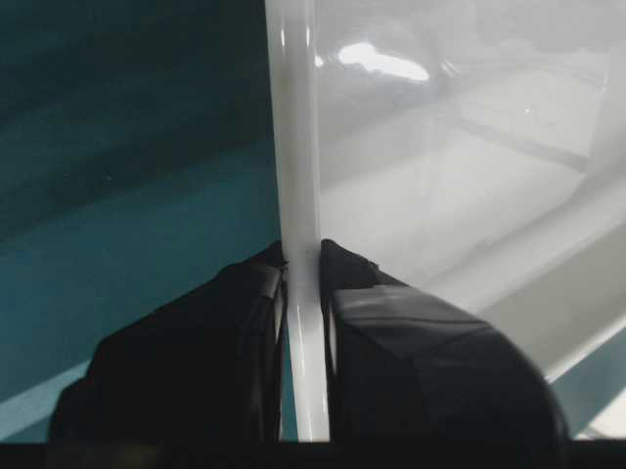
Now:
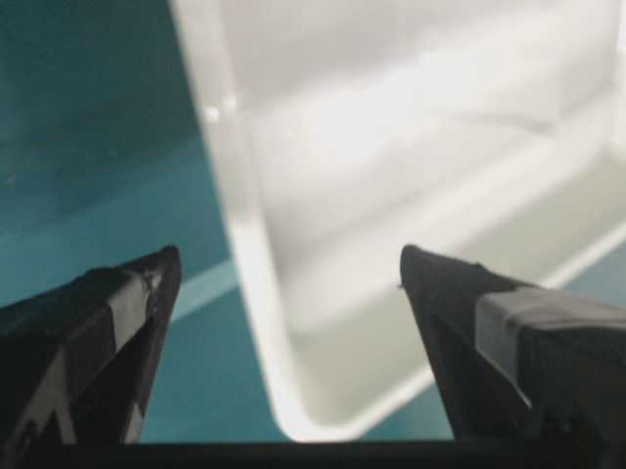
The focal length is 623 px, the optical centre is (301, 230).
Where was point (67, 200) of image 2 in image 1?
[139, 203]
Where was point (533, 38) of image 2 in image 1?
[622, 84]
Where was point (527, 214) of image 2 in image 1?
[584, 263]
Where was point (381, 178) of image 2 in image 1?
[452, 212]
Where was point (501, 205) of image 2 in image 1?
[560, 251]
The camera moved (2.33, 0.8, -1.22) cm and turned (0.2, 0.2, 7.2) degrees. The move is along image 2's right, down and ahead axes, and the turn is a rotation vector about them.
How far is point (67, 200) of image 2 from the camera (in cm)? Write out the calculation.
Match in image 1: (139, 203)
Lens distortion: small
Without the rotation = (139, 203) rotated by (-0.2, -0.2, -7.2) degrees = (135, 226)
Shift in x = 135 − 67 = 68 px
Pixels from centre = 135 − 301 = -166 px
Depth = (focal length × move right − pixels from centre × move ahead) / shift = (623 × 2.33 − (-166) × (-1.22)) / 68 = (1451.59 − 202.52) / 68 = 1249.07 / 68 = 18.4 cm
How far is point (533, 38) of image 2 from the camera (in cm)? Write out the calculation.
Match in image 1: (622, 84)
Lens distortion: small
Without the rotation = (622, 84) rotated by (-0.2, -0.2, -7.2) degrees = (598, 48)
Shift in x = 598 − 533 = 65 px
Pixels from centre = 598 − 301 = 297 px
Depth = (focal length × move right − pixels from centre × move ahead) / shift = (623 × 2.33 − 297 × (-1.22)) / 65 = (1451.59 − (-362.34)) / 65 = 1813.93 / 65 = 27.9 cm
